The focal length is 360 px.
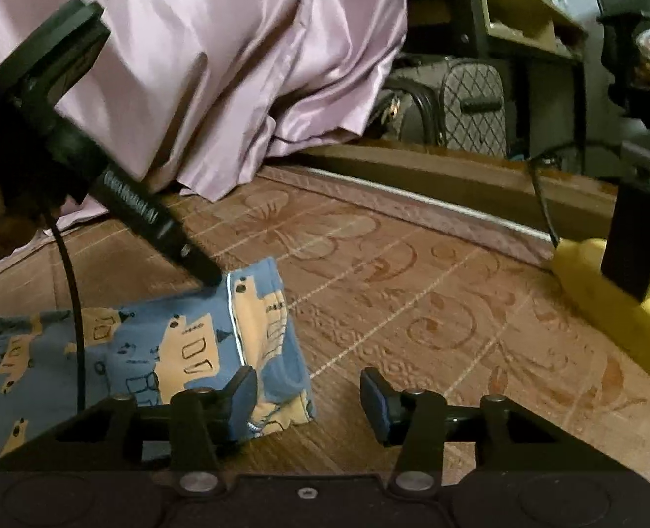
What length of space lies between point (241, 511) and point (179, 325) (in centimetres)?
19.7

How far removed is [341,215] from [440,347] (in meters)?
0.193

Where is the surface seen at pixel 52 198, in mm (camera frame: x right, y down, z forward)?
(-137, -36, 150)

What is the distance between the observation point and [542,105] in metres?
1.424

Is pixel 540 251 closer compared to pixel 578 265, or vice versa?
pixel 578 265

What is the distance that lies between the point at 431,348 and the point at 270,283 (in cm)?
10.1

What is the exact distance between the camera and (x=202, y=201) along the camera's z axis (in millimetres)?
448

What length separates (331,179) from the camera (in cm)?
44.8

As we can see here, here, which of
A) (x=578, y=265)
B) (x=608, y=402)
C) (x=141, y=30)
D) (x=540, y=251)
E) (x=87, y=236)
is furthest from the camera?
(x=87, y=236)

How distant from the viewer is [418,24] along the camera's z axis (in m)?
0.580

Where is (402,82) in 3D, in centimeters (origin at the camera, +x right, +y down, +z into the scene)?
(10.9, -25.0, 46.3)

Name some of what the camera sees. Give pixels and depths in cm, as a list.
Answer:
- mat (427, 322): 21.8 cm

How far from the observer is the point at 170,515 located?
43 mm

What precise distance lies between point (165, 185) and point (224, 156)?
0.318ft

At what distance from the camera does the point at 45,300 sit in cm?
30.1

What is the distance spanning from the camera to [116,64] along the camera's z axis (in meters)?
0.331

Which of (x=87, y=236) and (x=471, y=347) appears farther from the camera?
(x=87, y=236)

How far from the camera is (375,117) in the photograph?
17.67 inches
